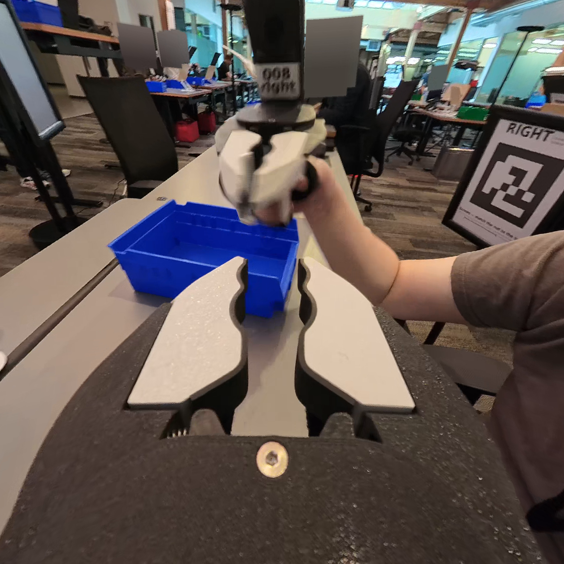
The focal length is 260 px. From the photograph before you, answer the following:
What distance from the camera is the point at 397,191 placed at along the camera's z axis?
3210 millimetres

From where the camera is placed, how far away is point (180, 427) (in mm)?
64

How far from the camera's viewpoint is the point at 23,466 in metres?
0.266

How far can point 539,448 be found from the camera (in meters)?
0.293

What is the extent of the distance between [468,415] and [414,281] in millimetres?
392

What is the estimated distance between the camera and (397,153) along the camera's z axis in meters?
4.712

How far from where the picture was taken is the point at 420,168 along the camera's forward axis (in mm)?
4080

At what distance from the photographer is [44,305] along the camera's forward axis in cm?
43.2

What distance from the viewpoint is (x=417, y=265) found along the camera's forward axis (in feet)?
1.413

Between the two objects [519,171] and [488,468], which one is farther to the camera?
[519,171]

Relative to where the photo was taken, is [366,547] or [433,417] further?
[433,417]

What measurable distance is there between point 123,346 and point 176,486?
4.4 centimetres

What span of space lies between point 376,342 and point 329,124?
86.11 inches

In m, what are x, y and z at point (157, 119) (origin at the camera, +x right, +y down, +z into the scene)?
(-0.684, -0.896, 1.391)

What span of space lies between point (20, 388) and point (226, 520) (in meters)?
0.439

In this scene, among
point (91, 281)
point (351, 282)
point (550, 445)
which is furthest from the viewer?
point (91, 281)

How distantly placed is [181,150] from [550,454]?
474.4 centimetres

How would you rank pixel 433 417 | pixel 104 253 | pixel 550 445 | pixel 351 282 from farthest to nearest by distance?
pixel 104 253
pixel 351 282
pixel 550 445
pixel 433 417

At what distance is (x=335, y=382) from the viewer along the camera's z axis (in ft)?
0.227

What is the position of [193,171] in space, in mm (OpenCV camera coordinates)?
(-399, -496, 1145)

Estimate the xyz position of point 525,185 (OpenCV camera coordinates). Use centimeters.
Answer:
(54.2, -21.8, 59.3)

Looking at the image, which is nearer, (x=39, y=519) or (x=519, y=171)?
(x=39, y=519)

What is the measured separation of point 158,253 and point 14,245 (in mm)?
1964
